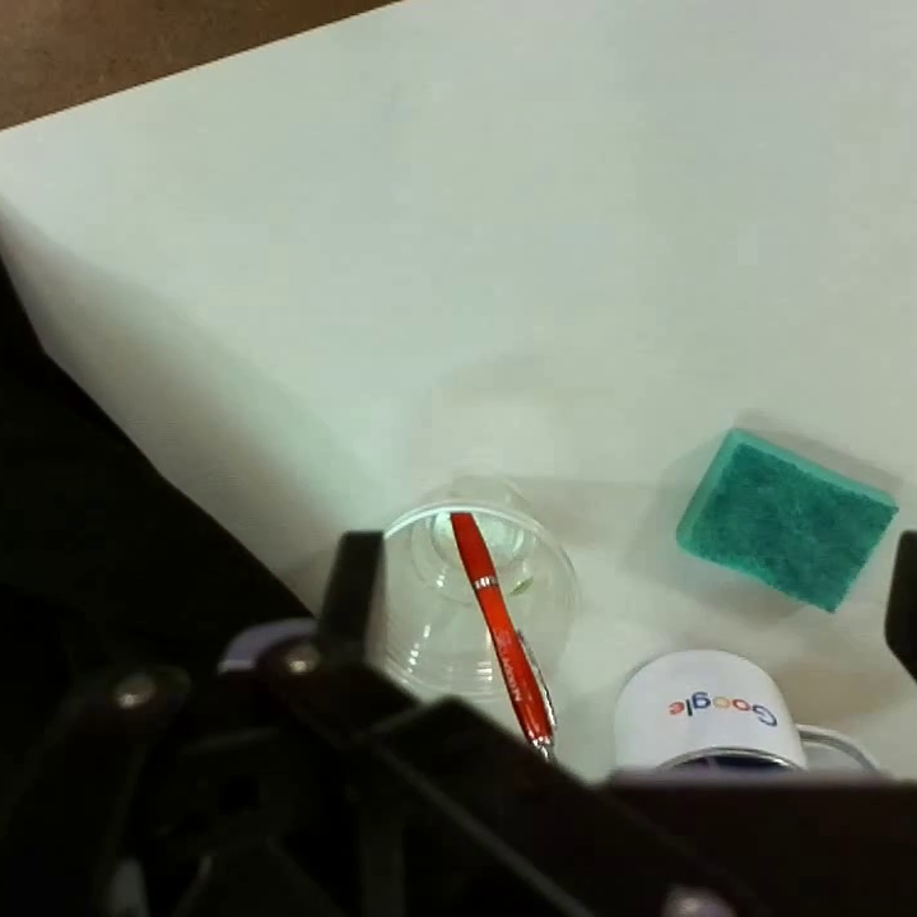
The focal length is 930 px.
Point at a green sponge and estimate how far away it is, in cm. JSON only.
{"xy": [783, 520], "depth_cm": 42.5}
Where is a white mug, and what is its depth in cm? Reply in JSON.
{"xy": [698, 704], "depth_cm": 43.0}
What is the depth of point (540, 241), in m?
0.404
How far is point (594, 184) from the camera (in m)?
0.394
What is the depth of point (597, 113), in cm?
38.3
